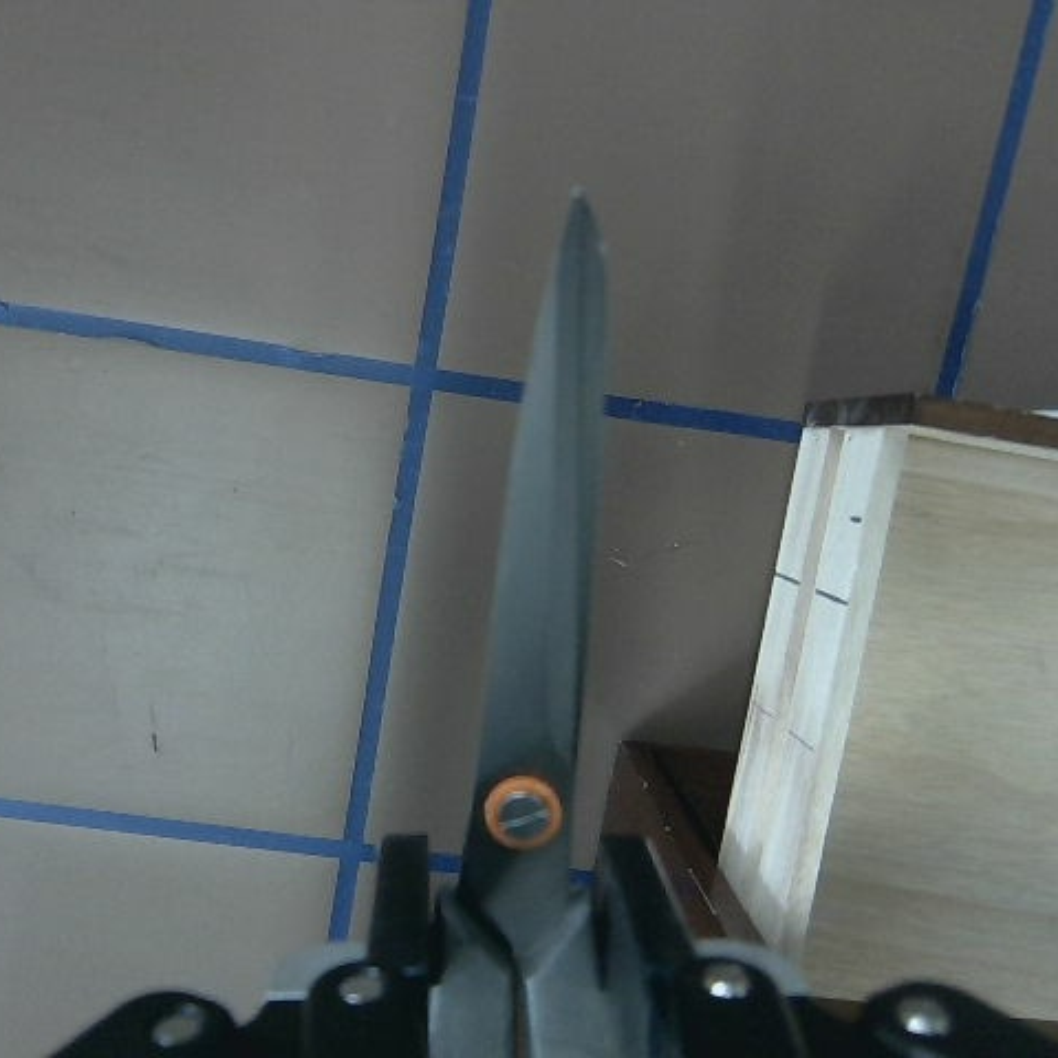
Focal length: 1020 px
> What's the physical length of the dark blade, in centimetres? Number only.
10.2
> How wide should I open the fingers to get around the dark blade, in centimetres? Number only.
1.3
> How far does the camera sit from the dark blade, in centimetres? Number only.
15.0
